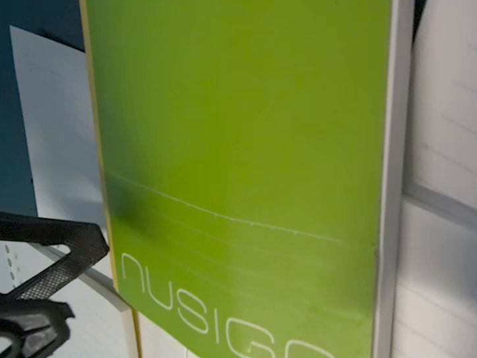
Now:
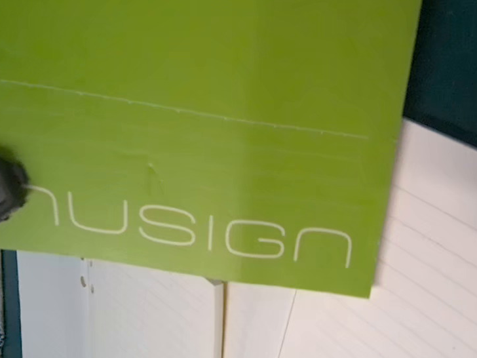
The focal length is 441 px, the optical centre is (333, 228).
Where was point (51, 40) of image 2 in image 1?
moved
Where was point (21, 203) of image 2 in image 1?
moved
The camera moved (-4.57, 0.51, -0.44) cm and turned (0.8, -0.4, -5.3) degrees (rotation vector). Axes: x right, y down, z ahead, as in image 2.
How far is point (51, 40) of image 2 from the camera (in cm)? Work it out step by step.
In image 1: it moved, so can't triangulate
Estimated depth ≈ 13.2 cm
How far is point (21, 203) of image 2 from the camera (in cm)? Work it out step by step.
In image 1: it moved, so can't triangulate
Estimated depth ≈ 14.0 cm
